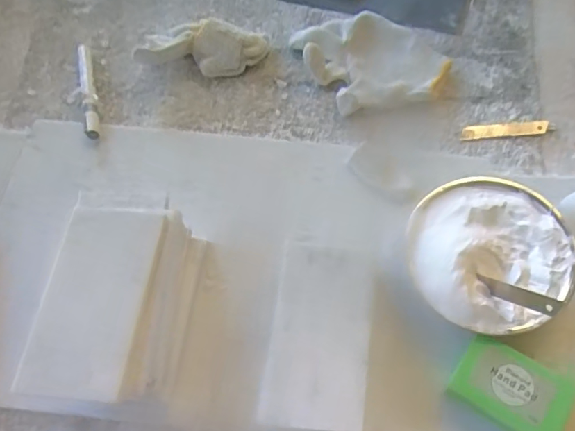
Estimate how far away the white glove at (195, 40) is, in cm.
55.4
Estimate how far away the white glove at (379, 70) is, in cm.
55.3
